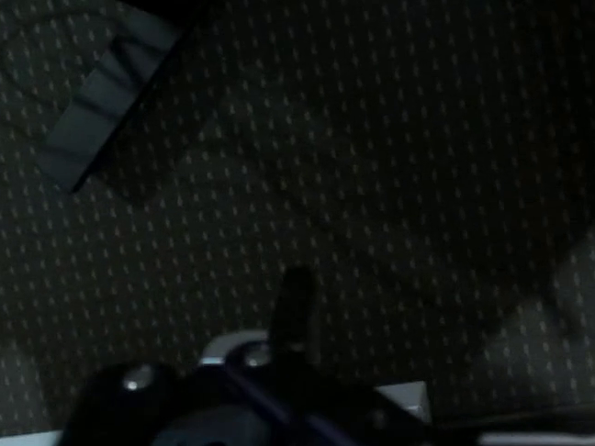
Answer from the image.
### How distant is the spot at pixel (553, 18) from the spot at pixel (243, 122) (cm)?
42.4

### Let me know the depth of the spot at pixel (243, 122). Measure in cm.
92.5

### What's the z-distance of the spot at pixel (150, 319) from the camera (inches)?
39.6

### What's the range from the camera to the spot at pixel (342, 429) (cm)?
9.0

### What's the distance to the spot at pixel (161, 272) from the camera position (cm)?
99.0

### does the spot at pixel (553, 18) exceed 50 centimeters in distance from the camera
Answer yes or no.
Yes.

